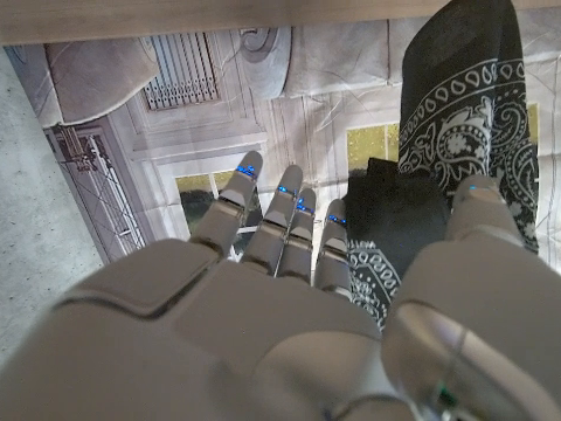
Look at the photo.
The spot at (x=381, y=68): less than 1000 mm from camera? Yes
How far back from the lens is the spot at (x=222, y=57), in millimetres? 478
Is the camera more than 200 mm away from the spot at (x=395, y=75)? Yes
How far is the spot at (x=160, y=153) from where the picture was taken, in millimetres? 545
